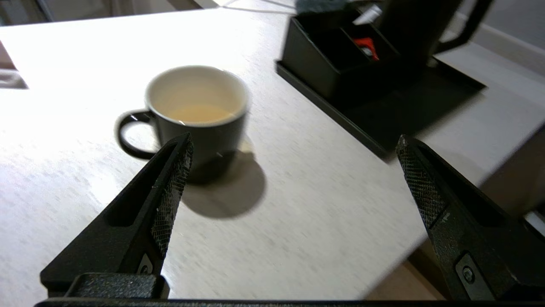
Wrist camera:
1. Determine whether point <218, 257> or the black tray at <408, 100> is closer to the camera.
Point <218, 257> is the nearer one.
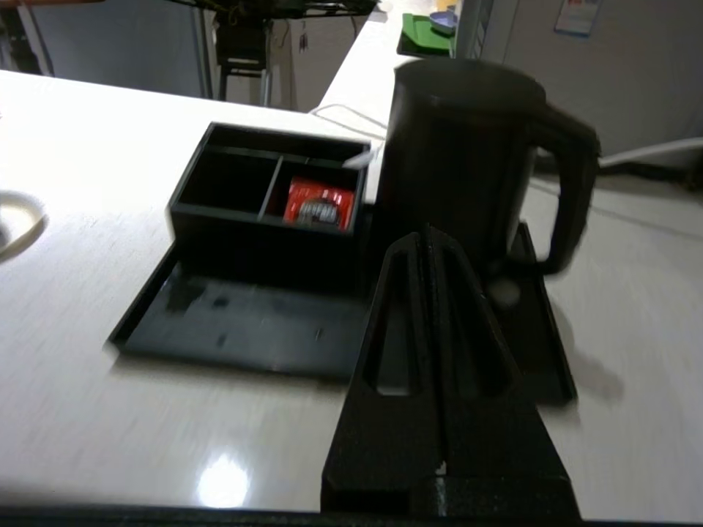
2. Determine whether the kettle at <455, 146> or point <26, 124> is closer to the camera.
The kettle at <455, 146> is the nearer one.
